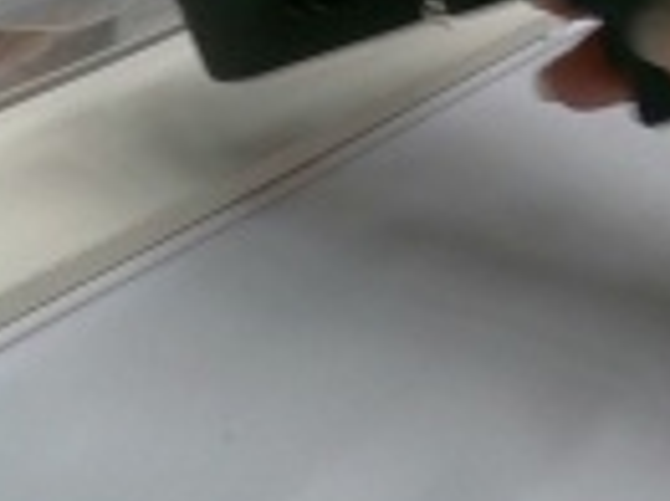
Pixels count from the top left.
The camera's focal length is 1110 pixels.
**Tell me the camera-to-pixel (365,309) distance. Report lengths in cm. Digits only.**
23.4

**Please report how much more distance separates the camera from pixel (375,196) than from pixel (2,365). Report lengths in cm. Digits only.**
6.1

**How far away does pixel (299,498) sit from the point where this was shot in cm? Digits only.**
19.6

